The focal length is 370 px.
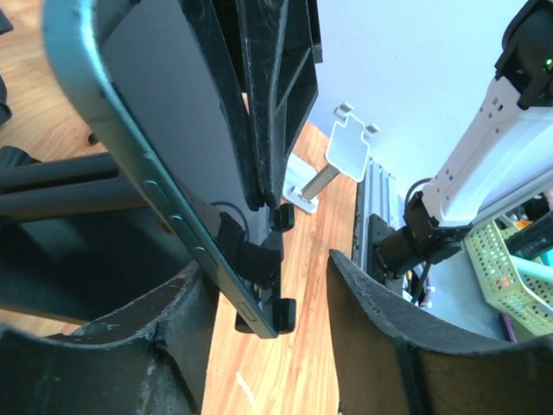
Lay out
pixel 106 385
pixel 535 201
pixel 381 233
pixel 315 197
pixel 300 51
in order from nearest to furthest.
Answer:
pixel 106 385 → pixel 300 51 → pixel 315 197 → pixel 381 233 → pixel 535 201

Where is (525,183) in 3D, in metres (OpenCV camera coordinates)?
(0.557, -0.053, 0.828)

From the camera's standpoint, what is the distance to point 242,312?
0.130 meters

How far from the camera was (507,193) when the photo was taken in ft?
2.789

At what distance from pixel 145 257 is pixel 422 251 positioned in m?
0.435

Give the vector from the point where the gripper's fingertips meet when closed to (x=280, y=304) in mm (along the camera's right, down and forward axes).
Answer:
(3, 24, 15)

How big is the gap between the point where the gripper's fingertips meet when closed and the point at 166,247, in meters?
0.092

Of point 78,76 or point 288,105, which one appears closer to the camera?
point 78,76

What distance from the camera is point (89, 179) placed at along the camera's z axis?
5.42 inches

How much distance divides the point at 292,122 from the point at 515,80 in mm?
294

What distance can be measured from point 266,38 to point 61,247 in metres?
0.131

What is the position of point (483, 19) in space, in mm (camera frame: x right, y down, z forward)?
(364, -331, 653)

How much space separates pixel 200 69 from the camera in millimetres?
107

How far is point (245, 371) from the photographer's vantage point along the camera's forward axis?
1.141 feet

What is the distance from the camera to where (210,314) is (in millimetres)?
120

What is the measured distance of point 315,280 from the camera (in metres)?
0.485

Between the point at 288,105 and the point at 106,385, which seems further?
the point at 288,105

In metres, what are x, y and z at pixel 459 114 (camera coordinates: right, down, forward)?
(0.373, -0.190, 0.760)

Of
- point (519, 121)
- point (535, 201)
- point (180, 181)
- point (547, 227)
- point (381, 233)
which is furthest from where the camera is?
point (535, 201)

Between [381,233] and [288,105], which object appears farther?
[381,233]

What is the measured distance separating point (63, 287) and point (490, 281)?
0.839 metres

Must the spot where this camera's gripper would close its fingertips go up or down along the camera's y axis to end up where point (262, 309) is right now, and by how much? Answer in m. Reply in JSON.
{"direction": "down", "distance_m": 0.019}

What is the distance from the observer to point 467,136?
1.387 ft

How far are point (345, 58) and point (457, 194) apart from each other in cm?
41.0

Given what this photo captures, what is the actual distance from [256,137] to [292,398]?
30.6 centimetres

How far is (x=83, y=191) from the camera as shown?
131 mm

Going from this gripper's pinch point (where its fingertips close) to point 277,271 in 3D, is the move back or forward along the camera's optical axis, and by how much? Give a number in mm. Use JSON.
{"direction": "forward", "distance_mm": 21}
